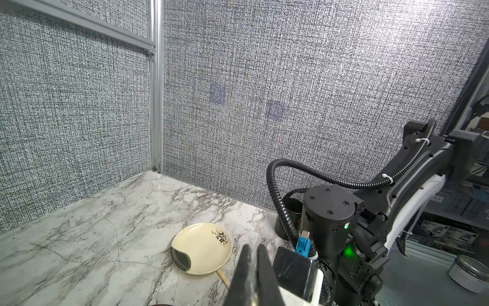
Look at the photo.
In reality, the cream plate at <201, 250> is 14.4 centimeters wide.
